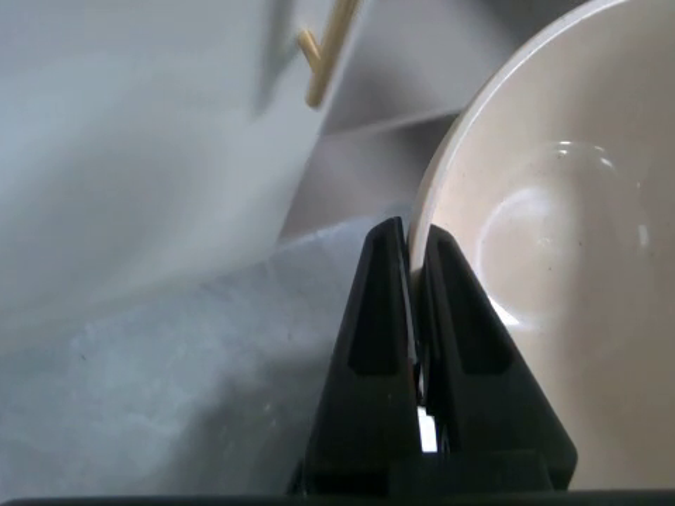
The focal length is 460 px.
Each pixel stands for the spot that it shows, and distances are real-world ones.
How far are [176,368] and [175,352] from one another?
1.05 inches

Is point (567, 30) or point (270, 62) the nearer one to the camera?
point (567, 30)

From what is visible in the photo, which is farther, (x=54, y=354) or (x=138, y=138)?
(x=54, y=354)

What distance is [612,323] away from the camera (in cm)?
15.5

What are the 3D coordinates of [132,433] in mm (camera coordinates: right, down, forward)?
(-303, 269, 699)

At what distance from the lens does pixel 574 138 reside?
0.476 feet

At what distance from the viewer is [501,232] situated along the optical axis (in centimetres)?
15.2

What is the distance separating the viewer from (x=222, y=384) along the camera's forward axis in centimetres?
75.4

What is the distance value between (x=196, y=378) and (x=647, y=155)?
2.371 ft

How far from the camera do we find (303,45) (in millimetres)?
267

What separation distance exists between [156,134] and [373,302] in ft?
0.843

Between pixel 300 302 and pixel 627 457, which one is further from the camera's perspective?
pixel 300 302

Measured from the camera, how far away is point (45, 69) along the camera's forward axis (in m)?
0.214

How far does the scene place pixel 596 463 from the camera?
13.6 centimetres

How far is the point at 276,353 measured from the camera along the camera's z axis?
0.792 meters

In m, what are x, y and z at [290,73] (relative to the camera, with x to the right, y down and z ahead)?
(-0.030, -0.117, 0.302)

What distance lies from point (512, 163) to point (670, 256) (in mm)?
67

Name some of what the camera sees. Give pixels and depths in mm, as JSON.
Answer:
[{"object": "bowl", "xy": [630, 267], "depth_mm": 154}]
